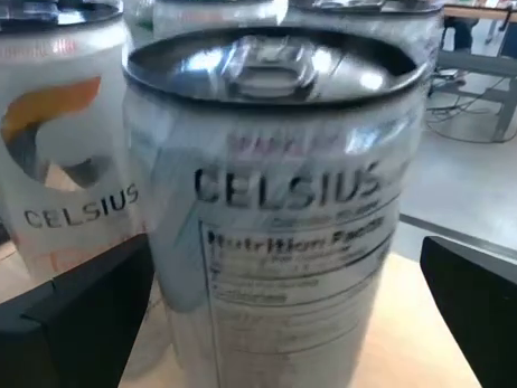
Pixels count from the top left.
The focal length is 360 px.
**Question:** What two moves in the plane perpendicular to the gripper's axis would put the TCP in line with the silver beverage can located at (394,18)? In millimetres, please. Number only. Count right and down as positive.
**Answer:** [30, -65]

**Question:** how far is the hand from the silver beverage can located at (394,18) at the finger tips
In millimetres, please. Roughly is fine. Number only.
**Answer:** 77

